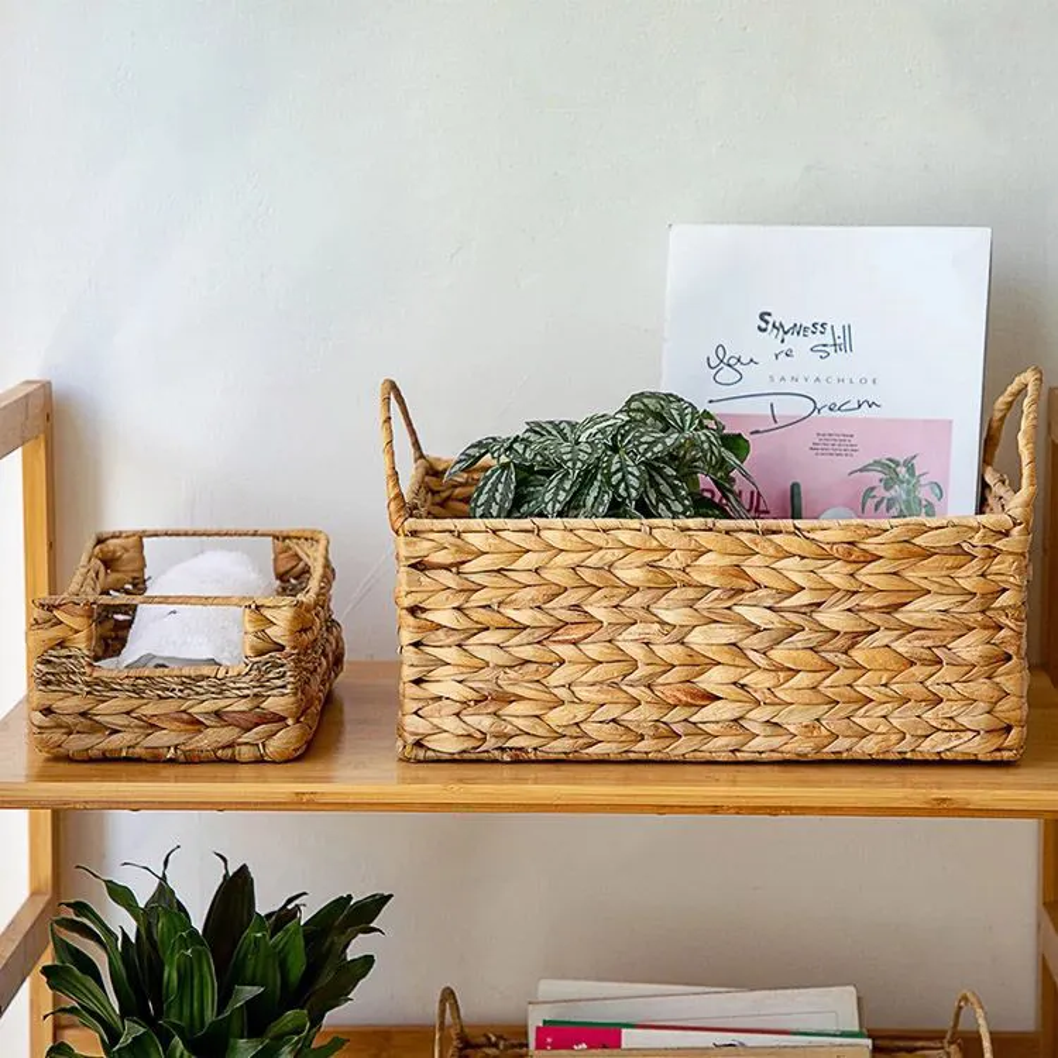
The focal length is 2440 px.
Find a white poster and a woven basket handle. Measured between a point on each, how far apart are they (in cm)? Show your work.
White poster: at (837, 360), depth ≈ 164.7 cm
Woven basket handle: at (1023, 435), depth ≈ 148.5 cm
Offset across the image ≈ 10.9 cm
Depth offset = 164.7 - 148.5 = 16.2 cm
Total distance = √(offset across the image² + depth offset²) = √(10.9² + 16.2²) = 19.5 cm
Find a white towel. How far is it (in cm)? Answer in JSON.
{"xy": [195, 621], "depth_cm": 157.0}
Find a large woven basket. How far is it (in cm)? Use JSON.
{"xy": [714, 628], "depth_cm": 148.2}
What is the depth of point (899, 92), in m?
1.712
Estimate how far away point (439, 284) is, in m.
1.739
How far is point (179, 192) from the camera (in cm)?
172.9
